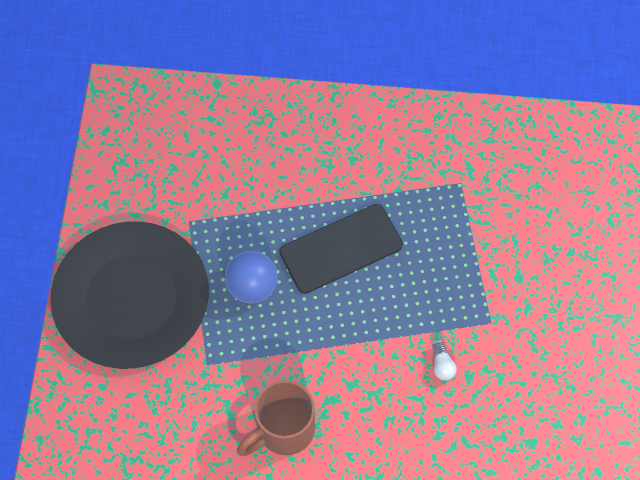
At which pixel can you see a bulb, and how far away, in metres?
(443, 362), 1.681 metres

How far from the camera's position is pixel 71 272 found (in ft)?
5.738

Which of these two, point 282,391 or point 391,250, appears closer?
point 282,391

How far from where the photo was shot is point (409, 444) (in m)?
1.668

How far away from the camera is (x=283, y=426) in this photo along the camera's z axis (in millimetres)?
1674

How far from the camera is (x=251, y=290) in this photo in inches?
66.65

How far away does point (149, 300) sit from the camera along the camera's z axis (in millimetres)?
1742

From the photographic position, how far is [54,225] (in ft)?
8.457

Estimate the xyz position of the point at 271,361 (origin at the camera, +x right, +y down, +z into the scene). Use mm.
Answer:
(-61, 153, 1712)

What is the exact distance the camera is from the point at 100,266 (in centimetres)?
176.0

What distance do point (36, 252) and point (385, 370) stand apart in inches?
41.68

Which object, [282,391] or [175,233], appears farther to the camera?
[175,233]

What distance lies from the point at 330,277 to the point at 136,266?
0.828 feet

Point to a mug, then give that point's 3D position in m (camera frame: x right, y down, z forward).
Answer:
(282, 420), at (-0.046, 0.223, 1.677)

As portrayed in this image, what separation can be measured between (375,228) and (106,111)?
40.8cm

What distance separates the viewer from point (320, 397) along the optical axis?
5.554ft

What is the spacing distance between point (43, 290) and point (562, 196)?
111.6cm

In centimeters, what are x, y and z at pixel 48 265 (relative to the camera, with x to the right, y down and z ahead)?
(-50.9, 4.8, 254.5)

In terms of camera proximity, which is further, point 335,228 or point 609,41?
point 609,41
